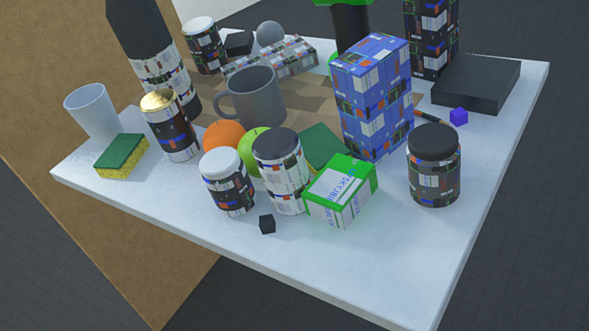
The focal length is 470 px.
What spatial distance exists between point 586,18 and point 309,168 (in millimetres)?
2163

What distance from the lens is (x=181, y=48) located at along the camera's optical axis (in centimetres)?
134.1

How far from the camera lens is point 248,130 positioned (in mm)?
857

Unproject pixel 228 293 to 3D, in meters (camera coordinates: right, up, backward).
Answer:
(-0.222, -0.431, -1.587)

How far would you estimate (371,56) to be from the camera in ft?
2.09

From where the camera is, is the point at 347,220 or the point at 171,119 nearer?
the point at 347,220

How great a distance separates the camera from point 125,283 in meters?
1.37

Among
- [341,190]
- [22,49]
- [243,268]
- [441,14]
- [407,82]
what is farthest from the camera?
[243,268]

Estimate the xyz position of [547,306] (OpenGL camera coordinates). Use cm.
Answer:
(70.6, -39.3, -131.2)

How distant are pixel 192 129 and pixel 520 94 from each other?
55.7 cm

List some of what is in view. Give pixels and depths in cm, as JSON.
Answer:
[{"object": "block", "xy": [267, 224], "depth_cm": 66.6}, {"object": "can", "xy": [205, 45], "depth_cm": 99.2}, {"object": "sponge", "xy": [320, 146], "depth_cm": 74.4}, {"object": "mug", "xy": [256, 102], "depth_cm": 80.6}]

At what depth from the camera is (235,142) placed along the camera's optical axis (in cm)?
77.0

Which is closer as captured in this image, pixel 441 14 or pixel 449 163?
pixel 449 163

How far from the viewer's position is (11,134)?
39.87 inches

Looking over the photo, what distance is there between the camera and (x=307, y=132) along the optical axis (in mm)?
778

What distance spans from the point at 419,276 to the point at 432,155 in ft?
0.49

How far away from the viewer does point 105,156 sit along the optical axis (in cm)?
86.1

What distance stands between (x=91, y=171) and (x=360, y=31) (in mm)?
563
